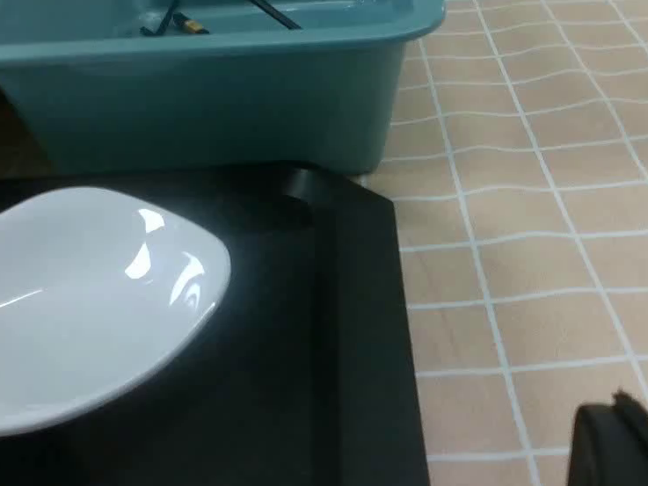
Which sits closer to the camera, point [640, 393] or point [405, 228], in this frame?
point [640, 393]
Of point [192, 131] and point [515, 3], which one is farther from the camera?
point [515, 3]
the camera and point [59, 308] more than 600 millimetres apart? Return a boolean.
false
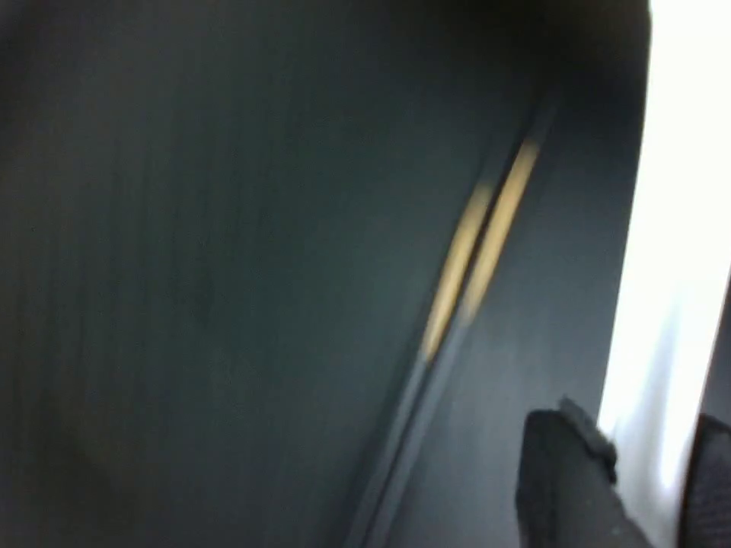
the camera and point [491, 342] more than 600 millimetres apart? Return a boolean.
false
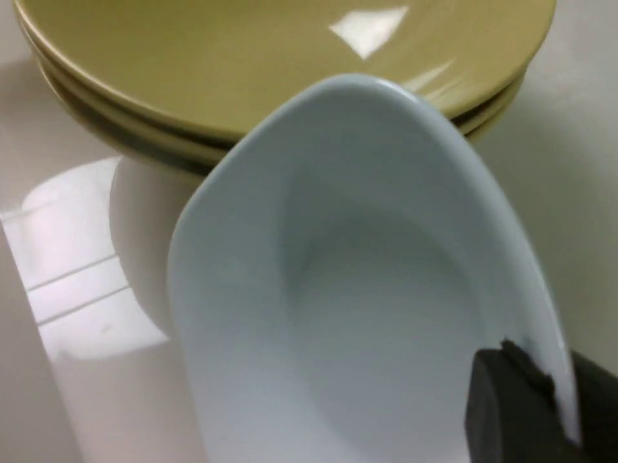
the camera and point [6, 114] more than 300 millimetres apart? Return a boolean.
true
